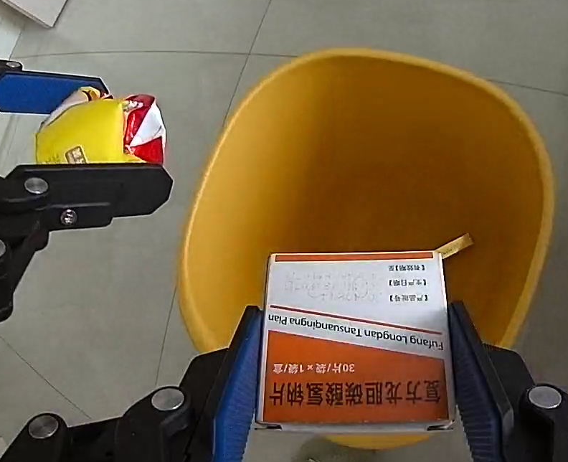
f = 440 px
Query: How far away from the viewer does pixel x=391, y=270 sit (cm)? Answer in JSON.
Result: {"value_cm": 12}
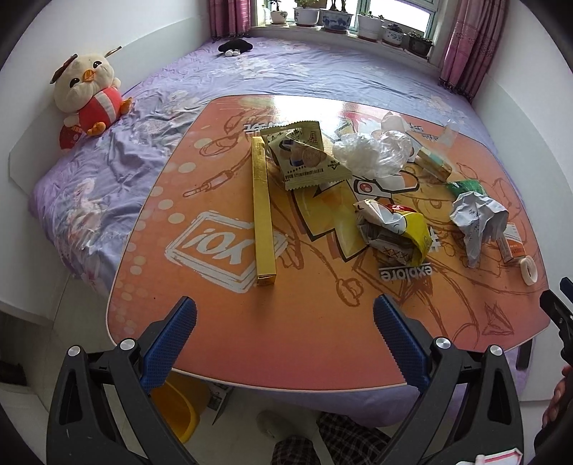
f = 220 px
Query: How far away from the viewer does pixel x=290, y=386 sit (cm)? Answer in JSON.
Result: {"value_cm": 12}
